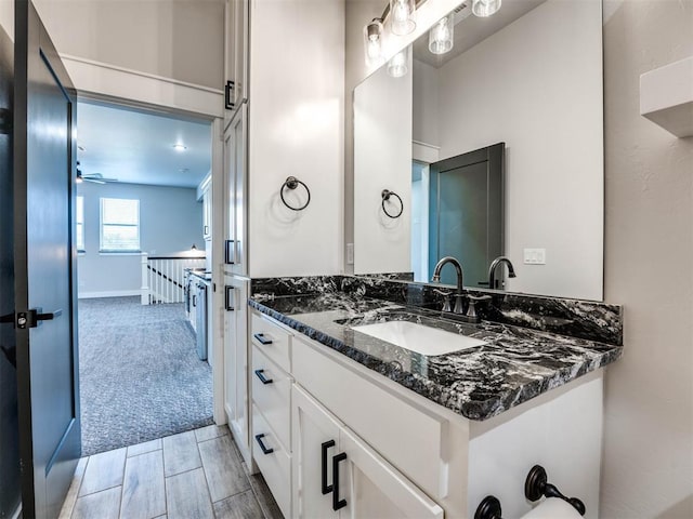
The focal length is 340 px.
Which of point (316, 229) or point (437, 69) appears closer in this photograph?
point (437, 69)

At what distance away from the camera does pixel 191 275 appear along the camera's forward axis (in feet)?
14.3

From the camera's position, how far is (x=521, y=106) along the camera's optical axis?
3.50 ft

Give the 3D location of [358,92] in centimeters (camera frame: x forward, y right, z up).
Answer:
(183, 7, 91)

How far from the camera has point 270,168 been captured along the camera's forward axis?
1697mm

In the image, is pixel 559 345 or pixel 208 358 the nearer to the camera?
pixel 559 345

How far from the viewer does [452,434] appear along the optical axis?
1.92 ft

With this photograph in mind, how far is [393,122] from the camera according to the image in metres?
1.67

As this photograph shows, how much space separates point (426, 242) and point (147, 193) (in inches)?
322

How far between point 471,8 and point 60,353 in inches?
85.6

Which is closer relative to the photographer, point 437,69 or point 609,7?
point 609,7

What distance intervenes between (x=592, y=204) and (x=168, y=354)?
3.92 metres

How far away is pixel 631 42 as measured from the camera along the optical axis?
812mm

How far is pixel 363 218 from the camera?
1819 mm

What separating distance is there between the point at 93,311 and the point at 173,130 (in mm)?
3622

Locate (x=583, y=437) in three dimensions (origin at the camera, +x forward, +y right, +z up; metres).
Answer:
(0.82, 0.58, -0.44)

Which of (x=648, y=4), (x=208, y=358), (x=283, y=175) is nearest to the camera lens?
(x=648, y=4)

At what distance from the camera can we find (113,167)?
6.22 metres

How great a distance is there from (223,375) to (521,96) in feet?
7.12

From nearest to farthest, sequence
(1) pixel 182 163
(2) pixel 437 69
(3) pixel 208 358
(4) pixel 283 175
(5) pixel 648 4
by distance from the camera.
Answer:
(5) pixel 648 4, (2) pixel 437 69, (4) pixel 283 175, (3) pixel 208 358, (1) pixel 182 163

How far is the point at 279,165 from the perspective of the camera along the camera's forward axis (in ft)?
5.67

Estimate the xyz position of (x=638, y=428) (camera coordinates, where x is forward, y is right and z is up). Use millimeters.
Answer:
(808, 700, -407)

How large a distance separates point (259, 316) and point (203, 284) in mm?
2048
